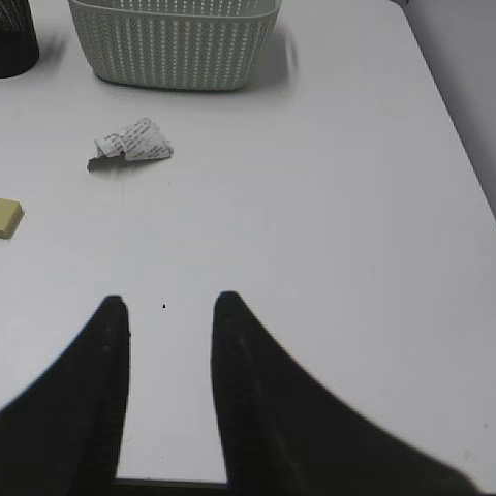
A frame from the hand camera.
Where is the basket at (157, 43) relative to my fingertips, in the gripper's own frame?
0.7 cm left, 3.5 cm up and 38.9 cm forward
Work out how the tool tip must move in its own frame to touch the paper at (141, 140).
2.2 cm left, 3.9 cm down and 33.5 cm forward
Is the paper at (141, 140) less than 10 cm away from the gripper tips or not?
no
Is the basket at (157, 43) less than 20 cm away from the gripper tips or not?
no
